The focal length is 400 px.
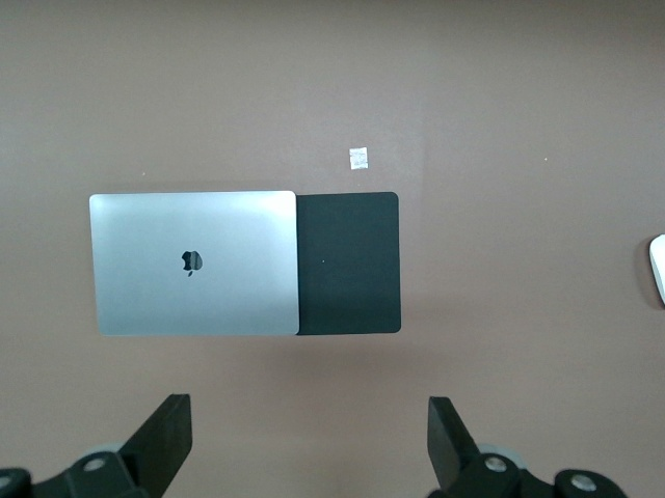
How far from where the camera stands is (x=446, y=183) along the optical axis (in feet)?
1.888

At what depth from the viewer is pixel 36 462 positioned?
2.075ft

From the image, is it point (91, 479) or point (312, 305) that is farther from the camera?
point (312, 305)

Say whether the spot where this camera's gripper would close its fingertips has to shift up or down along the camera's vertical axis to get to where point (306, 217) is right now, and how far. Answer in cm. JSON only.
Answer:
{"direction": "up", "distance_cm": 11.5}

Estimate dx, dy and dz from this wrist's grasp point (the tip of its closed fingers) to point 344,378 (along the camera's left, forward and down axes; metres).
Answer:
(-0.023, 0.441, 0.125)

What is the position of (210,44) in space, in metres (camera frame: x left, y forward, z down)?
(0.178, 0.568, -0.298)

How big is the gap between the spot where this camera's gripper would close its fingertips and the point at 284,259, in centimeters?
42.4

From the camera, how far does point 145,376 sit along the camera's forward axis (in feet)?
2.015

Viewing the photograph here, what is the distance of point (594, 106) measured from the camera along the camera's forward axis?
0.559 meters

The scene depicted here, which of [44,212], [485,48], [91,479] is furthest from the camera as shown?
[44,212]

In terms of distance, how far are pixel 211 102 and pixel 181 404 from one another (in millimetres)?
525

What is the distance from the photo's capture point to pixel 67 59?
576 millimetres

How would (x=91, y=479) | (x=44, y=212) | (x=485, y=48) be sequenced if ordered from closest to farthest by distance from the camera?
(x=91, y=479)
(x=485, y=48)
(x=44, y=212)

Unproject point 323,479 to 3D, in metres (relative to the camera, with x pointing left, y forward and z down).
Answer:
(0.019, 0.620, 0.351)

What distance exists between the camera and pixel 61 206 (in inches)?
23.44

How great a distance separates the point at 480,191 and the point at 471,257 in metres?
0.096

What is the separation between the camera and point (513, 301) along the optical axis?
587 mm

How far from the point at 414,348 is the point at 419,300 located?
7.2 centimetres

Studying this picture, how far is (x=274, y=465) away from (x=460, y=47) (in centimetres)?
67.6

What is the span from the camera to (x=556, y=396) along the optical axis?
597mm

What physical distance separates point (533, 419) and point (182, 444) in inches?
23.85

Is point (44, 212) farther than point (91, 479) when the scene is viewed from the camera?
Yes

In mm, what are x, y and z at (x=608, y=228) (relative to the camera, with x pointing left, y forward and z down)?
(-392, 574, -36)

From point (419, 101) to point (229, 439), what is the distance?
0.580 m

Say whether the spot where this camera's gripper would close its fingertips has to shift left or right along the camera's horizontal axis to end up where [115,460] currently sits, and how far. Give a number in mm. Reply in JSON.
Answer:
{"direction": "left", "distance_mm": 48}

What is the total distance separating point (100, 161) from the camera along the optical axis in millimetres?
588

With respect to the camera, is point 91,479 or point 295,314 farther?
point 295,314
